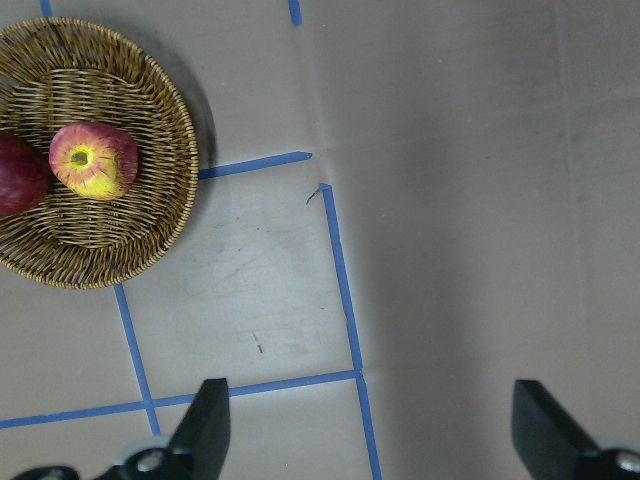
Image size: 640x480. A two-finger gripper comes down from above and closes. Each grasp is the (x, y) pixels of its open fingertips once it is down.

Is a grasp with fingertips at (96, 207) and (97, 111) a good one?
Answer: Yes

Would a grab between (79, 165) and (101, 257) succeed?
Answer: No

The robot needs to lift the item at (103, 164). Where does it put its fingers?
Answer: [[89, 111], [105, 210]]

